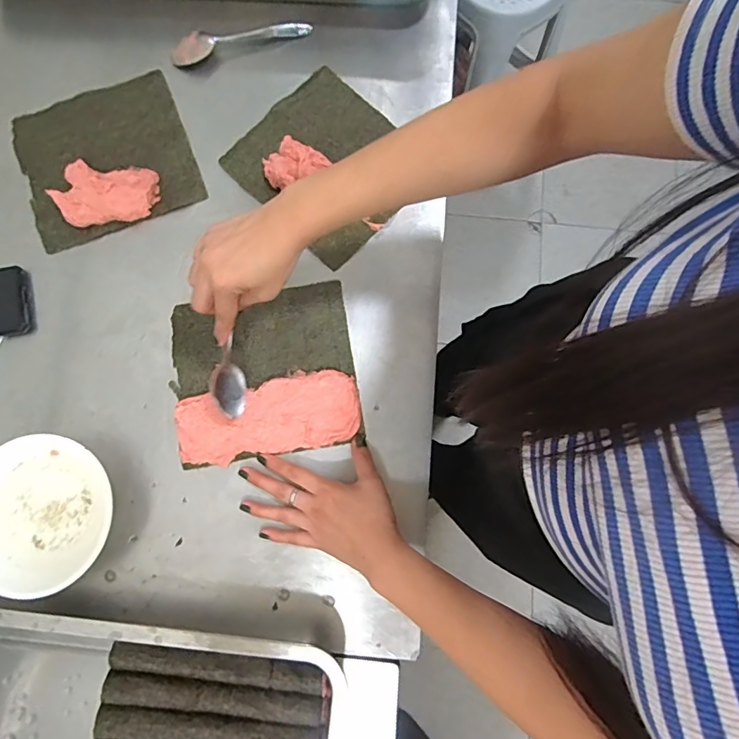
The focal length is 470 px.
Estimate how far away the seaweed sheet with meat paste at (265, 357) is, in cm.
51.0
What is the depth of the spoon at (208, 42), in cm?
57.4
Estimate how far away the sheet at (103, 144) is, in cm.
54.7
